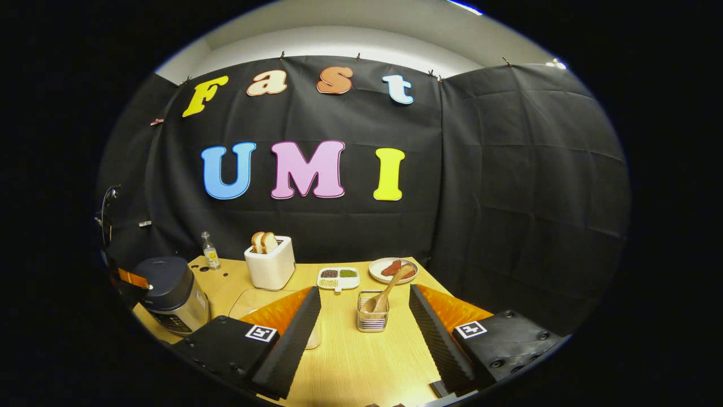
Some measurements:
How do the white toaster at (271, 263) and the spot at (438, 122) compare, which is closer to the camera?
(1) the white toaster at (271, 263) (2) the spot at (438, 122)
(1)
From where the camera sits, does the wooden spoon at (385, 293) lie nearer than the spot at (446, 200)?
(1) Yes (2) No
(1)
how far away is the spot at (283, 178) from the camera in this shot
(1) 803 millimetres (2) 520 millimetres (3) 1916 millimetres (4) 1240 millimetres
(1)
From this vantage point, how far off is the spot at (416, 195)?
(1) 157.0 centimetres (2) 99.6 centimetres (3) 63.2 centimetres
(2)
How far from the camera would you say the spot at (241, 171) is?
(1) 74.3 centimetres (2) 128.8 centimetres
(1)
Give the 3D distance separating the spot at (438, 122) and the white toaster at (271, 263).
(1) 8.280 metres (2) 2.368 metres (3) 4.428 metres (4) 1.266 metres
(4)
